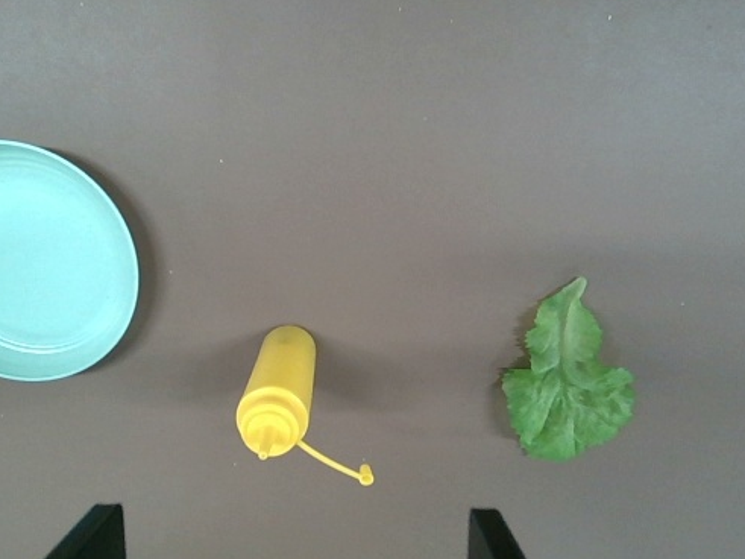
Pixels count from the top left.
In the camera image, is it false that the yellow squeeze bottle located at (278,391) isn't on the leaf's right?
no
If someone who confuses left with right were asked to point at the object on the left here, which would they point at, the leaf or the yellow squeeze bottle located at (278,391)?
the leaf
